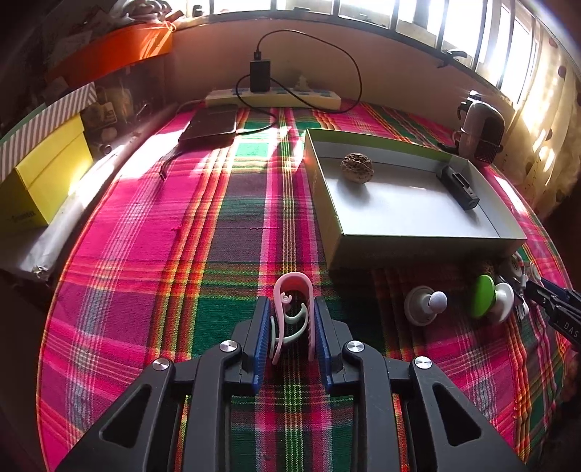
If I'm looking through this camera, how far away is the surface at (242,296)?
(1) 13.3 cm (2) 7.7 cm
1
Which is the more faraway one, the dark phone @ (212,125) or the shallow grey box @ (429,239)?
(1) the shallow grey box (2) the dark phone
2
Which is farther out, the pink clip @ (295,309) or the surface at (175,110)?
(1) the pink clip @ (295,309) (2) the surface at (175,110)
2
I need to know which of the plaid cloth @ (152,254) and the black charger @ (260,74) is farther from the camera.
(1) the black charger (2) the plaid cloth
1
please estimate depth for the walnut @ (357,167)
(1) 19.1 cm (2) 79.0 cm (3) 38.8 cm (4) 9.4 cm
1
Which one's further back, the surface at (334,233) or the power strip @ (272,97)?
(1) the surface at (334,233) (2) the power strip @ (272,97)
2
